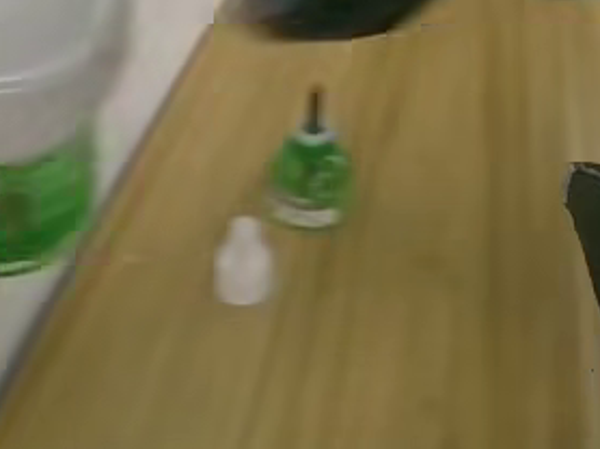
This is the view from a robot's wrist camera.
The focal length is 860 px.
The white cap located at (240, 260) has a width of 2.9 cm.
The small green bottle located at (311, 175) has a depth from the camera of 45.6 cm.
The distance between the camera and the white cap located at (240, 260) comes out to 42.6 cm.
